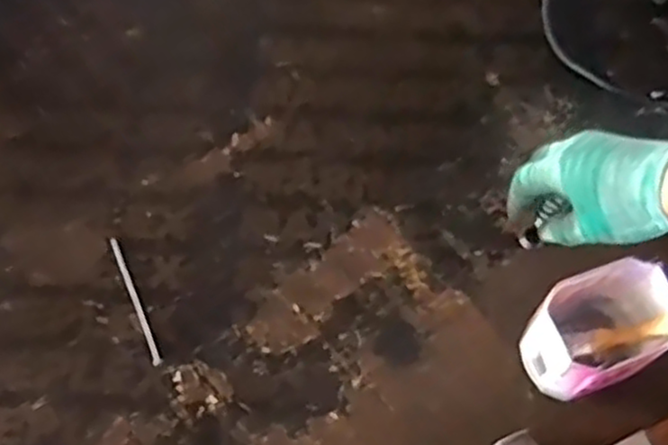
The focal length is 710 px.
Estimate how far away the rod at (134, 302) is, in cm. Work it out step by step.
Endpoints: (112, 236), (160, 366)
True size ≈ 11.9 cm
Size in pixels = √((160 - 112)² + (366 - 236)²) = 139 px
Depth = focal length × true size / size in pixels = 710 × 11.9 / 139 = 60.8 cm
